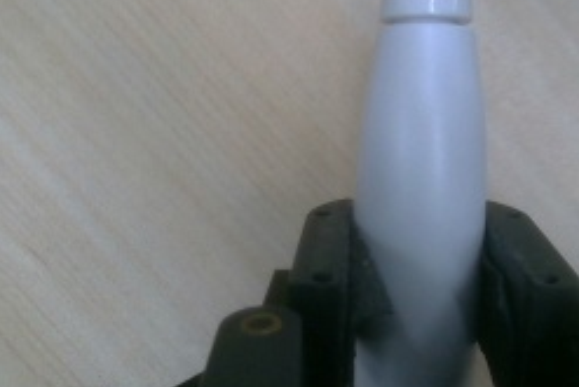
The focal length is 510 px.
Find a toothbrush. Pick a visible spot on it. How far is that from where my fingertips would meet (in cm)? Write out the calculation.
Where the fingertips would meet: at (405, 235), depth ≈ 11.2 cm
Toothbrush: at (423, 153), depth ≈ 8.0 cm
Forward = object depth − fingertip depth = 8.0 − 11.2 = -3.2 cm
Right of the fingertips ≈ 0.0 cm
Down from the fingertips ≈ -1.5 cm
Total distance = √(forward² + right² + down²) = √((-3.2)² + 0.0² + (-1.5)²) = 3.5 cm
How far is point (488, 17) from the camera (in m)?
0.122
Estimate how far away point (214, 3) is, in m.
0.123
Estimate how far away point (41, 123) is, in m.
0.126
